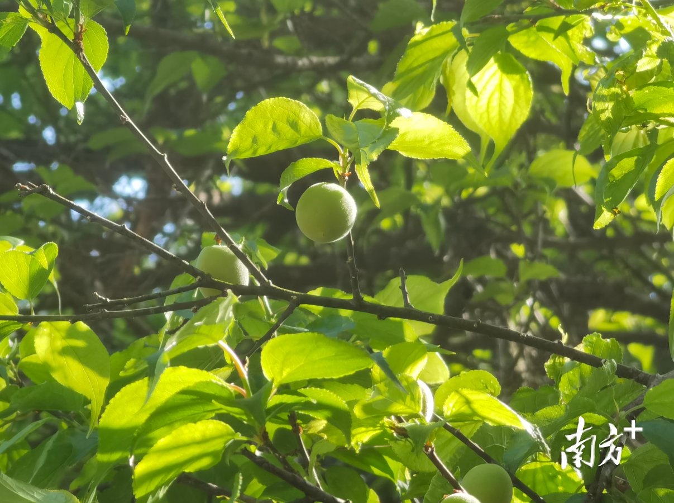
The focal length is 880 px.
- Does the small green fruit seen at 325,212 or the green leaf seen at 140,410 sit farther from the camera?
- The small green fruit.
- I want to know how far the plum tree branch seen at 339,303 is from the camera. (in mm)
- 471 millimeters.
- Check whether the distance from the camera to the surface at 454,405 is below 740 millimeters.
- Yes.
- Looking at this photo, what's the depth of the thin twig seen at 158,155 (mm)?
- 464 millimeters.
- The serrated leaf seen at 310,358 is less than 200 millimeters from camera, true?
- No.
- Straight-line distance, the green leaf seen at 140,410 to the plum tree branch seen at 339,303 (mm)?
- 120 millimeters.
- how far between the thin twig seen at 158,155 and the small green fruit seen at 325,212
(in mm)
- 95 millimeters.
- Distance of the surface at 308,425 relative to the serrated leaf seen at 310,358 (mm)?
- 86 millimeters.
